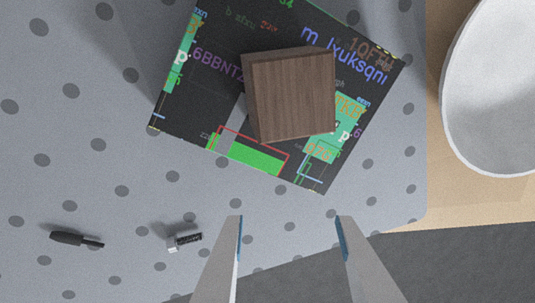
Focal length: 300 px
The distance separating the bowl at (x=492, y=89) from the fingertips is 254 mm.
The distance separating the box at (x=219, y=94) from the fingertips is 97 mm.
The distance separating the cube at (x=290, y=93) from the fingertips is 63 mm.
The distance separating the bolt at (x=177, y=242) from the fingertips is 170 mm.
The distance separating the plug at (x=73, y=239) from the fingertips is 212 mm.
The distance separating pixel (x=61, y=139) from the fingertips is 193 mm.
